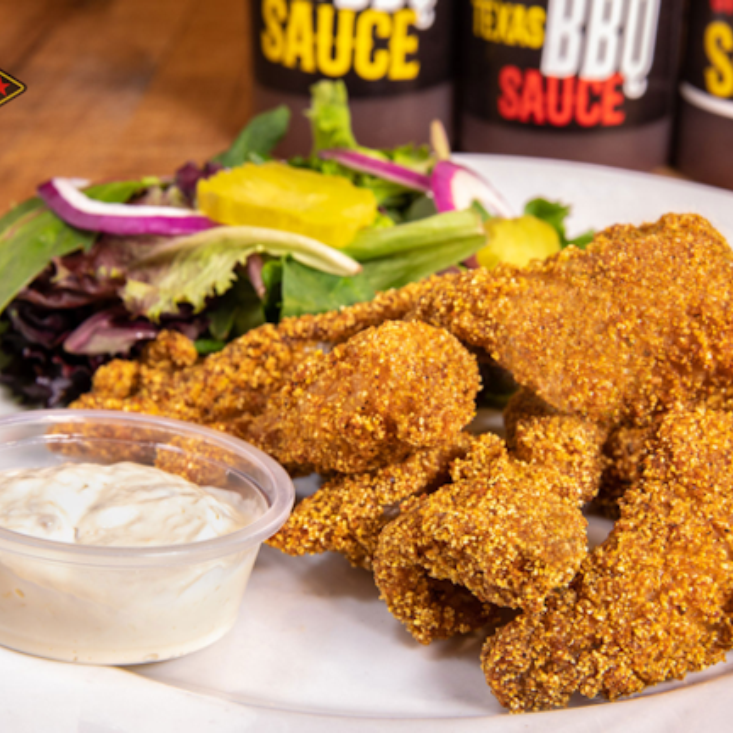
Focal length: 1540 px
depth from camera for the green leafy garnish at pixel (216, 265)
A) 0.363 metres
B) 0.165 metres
A

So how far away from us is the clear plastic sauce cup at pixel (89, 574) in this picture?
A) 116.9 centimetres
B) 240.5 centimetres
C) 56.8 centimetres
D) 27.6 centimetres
D

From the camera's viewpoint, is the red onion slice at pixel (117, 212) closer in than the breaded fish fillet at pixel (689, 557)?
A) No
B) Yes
A

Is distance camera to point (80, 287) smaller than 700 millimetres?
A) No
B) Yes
B

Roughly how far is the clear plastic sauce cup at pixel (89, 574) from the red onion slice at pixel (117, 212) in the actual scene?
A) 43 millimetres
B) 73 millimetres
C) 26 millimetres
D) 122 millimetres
D

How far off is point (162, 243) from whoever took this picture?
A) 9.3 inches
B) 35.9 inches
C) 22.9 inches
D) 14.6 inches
D

